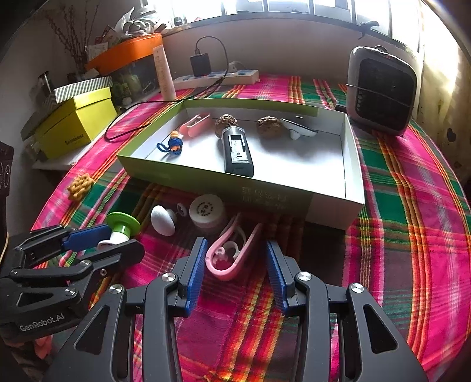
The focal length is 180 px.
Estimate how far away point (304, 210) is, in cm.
12.6
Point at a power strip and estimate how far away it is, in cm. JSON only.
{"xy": [241, 77], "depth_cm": 36.9}
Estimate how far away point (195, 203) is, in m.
0.14
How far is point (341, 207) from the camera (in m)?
0.11
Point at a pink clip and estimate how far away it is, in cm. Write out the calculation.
Location: (216, 254)
Edge pixels: (218, 238), (248, 255)
Apparent span = sqrt((248 - 218)^2 + (255 - 238)^2) = 34 px
Physical span ≈ 2.3 cm
Distance = focal length * physical span / apparent span = 180 * 2.3 / 34 = 12.2 cm
